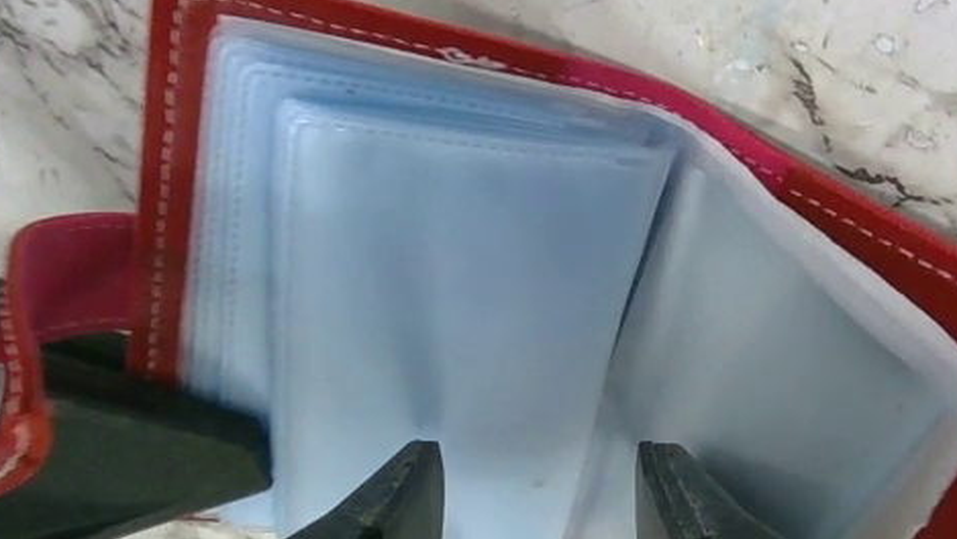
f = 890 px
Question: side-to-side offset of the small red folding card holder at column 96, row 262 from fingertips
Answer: My estimate is 6.9 centimetres left.

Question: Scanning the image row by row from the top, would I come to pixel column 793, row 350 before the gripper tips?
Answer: Yes.

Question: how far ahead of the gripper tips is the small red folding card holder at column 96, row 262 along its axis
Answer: About 1.8 centimetres, forward only.

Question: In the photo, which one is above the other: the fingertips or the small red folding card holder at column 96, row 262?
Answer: In the photo, the small red folding card holder at column 96, row 262 is above the fingertips.

